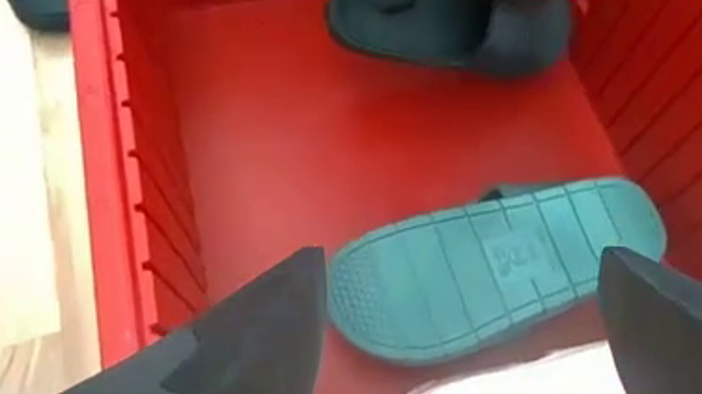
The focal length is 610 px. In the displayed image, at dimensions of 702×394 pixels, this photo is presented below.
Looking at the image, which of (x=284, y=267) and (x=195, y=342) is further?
(x=284, y=267)

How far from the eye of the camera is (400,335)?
1.363 feet

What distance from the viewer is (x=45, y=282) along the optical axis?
50.2cm

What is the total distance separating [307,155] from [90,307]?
8.22 inches

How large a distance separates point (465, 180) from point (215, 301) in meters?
0.236

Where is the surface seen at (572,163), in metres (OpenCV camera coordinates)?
(0.209, -0.032, 0.552)

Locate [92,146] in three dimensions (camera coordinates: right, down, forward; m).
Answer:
(-0.131, -0.026, 0.324)

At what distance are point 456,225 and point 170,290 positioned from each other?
0.642 ft

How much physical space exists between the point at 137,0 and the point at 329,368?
31.7cm

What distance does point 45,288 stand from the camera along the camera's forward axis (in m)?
0.500

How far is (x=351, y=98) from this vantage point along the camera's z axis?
57.2 cm

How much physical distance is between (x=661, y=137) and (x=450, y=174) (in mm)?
184

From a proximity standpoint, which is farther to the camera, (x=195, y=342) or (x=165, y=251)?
(x=165, y=251)

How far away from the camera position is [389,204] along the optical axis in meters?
0.532

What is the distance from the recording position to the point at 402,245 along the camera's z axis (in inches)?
17.05

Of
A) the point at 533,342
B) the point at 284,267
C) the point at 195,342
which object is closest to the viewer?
the point at 195,342

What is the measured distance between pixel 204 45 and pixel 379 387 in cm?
35.3

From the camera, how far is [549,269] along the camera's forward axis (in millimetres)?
420

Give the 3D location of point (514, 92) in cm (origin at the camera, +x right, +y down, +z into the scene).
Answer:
(16.2, -10.4, 58.2)

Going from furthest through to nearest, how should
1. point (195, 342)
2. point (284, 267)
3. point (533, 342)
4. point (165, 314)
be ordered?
point (533, 342)
point (165, 314)
point (284, 267)
point (195, 342)

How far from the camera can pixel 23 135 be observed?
1.806 ft

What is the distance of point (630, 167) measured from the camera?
1.767ft

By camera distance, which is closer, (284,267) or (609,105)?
(284,267)
